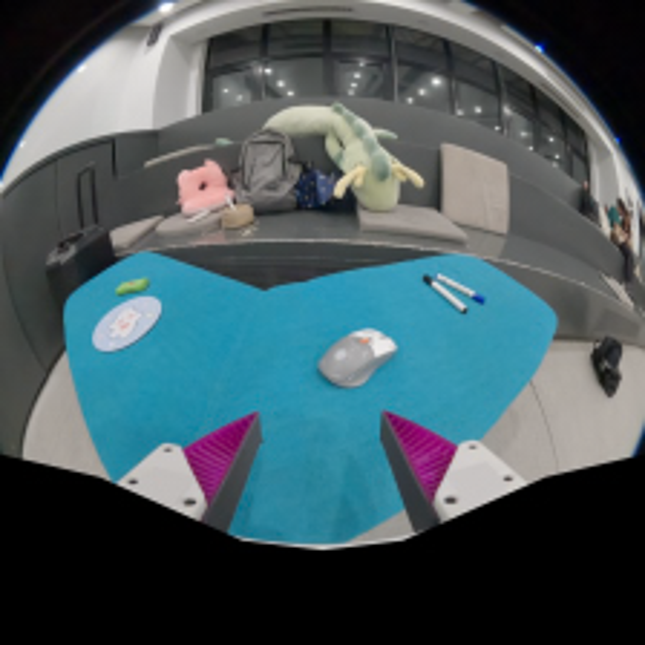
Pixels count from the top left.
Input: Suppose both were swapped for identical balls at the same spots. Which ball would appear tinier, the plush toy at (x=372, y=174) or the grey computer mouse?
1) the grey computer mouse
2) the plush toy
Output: 2
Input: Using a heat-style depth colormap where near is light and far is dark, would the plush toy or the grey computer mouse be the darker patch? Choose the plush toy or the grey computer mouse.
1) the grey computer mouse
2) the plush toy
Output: 2
